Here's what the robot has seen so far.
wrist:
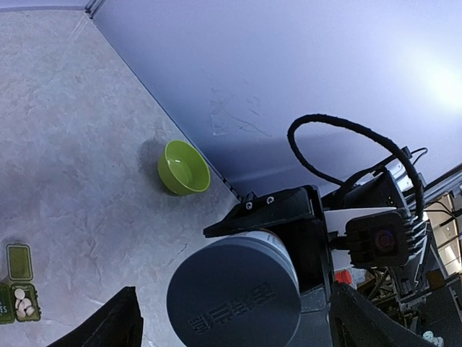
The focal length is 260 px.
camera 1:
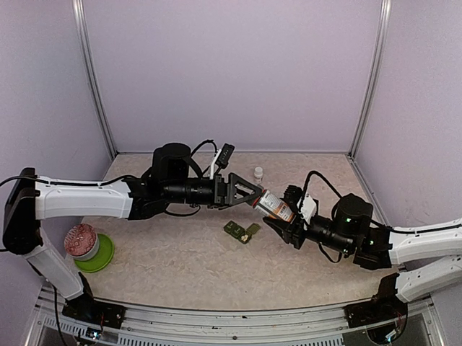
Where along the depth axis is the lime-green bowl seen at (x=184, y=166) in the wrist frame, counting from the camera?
20.2 inches

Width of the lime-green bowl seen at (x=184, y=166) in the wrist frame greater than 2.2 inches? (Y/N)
Y

